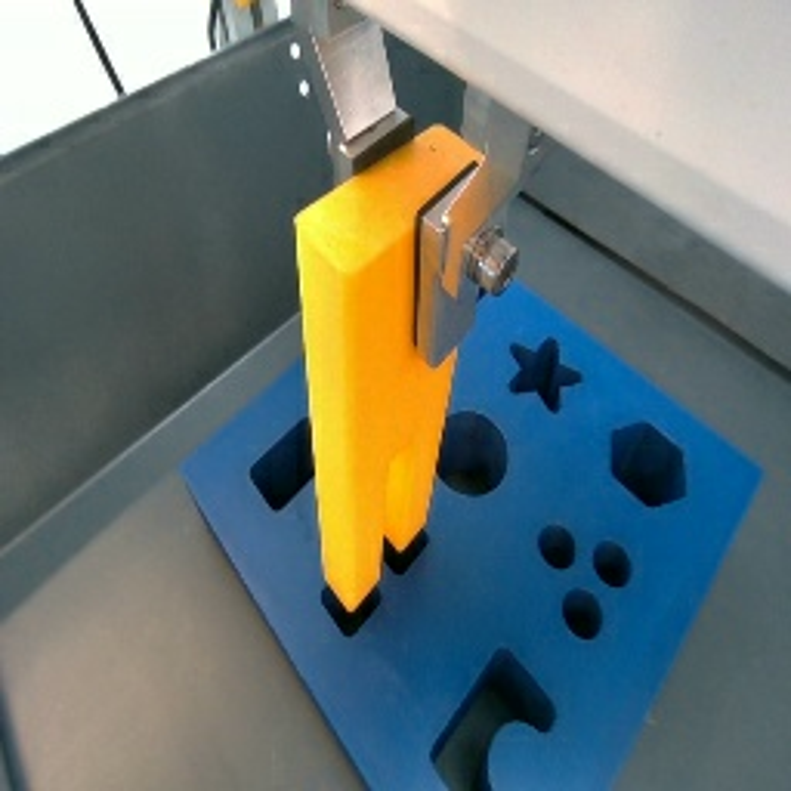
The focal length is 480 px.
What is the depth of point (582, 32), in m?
0.064
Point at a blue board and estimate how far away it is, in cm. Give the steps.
Location: (560, 576)
Opposite edges: (297, 670), (697, 424)
Apparent size = sqrt((697 - 297)^2 + (670 - 424)^2) = 470 px
Actual size: about 23.9 cm
Depth = focal length * actual size / apparent size = 480 * 23.9 / 470 = 24.4 cm
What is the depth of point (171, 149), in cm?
30.2
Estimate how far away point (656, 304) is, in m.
0.392
